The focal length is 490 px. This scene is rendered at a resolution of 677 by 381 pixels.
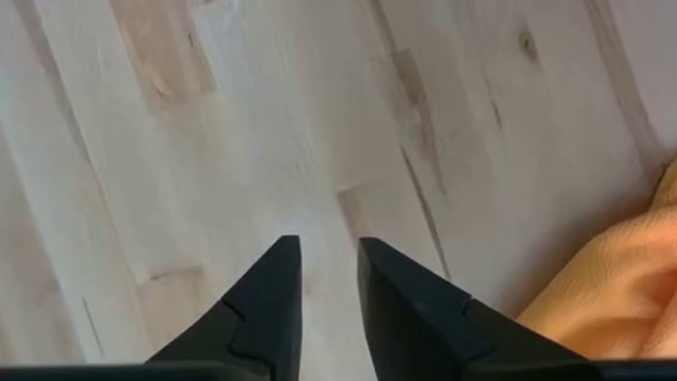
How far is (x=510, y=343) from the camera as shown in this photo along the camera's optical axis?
67 millimetres

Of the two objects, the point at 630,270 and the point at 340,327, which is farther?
the point at 340,327

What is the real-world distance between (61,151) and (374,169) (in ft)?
0.618

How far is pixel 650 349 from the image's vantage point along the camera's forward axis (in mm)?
250

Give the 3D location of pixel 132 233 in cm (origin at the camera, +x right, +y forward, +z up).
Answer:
(-12.4, 28.9, -2.6)

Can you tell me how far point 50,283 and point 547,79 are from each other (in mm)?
317

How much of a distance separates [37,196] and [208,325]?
27.8 cm

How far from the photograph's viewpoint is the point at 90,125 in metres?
0.284

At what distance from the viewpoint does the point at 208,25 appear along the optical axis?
280 mm

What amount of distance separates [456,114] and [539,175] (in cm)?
5.8

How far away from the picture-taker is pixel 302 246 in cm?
29.1

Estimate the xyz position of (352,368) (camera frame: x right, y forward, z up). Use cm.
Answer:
(0.8, 29.7, -10.5)

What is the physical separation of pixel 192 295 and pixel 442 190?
0.160m

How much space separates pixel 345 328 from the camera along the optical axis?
295 millimetres

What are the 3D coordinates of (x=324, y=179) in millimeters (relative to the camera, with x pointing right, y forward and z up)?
(-9, 288, 6)

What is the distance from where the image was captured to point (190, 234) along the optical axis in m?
0.290

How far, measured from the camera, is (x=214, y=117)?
0.933 ft

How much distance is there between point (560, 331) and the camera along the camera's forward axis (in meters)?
0.264

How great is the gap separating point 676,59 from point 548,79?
6.9cm
